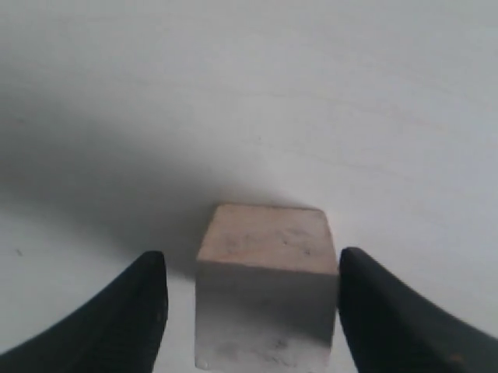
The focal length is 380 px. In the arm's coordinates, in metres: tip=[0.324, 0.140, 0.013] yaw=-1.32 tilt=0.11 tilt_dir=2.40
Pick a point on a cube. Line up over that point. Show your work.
Cube: at (268, 284)
Going straight down, the gripper lands at: (252, 279)
Gap right in the image ~ 0.005 m
Gap up in the image ~ 0.009 m
Image right, in the arm's axes = (cos(yaw), sin(yaw)) = (cos(-1.32), sin(-1.32)) = (0.248, -0.969)
Image up, in the arm's axes = (-sin(yaw), cos(yaw)) = (0.969, 0.248)
Move = gap right * image right + gap up * image up = 0.005 * (0.248, -0.969) + 0.009 * (0.969, 0.248) = (0.010, -0.003) m
New position = tip + move = (0.324, 0.140) + (0.010, -0.003) = (0.334, 0.137) m
Length of the move = sqrt(0.010**2 + (-0.003)**2) = 0.010 m
Lined up to begin with (within 0.02 m)? 0.010 < 0.02, so yes
